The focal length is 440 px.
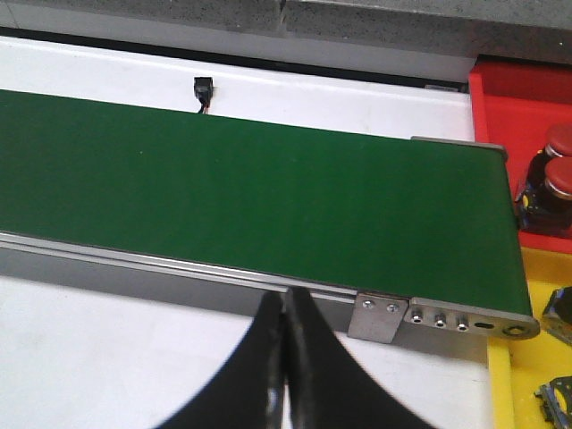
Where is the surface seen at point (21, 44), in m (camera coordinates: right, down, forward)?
(-0.346, -0.211, 0.585)

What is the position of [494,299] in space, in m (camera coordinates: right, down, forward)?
(0.134, 0.061, 0.281)

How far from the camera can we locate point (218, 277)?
0.30 meters

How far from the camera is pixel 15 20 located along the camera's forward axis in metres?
0.58

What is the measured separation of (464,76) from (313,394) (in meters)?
0.52

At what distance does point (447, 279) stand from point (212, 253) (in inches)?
6.21

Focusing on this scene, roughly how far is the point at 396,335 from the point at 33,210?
0.29 meters

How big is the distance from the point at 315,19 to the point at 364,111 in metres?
0.11

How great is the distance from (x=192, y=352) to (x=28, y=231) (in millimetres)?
147

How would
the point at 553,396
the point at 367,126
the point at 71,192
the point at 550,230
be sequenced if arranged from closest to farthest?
the point at 553,396
the point at 71,192
the point at 550,230
the point at 367,126

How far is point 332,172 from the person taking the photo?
35.0 centimetres

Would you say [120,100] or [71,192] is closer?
[71,192]

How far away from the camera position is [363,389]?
2.75 inches

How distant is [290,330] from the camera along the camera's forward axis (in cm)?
9.0

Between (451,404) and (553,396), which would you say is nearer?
(553,396)

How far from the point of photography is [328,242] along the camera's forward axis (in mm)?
309

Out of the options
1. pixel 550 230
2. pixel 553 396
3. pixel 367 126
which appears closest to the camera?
pixel 553 396

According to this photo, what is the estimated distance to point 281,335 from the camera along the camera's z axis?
0.291 feet

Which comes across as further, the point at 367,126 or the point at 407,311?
the point at 367,126

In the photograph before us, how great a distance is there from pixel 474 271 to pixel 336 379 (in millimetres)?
252

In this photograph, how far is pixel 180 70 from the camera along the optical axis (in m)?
0.55

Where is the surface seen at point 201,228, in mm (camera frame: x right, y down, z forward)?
(-59, 17, 316)

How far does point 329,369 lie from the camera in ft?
0.25
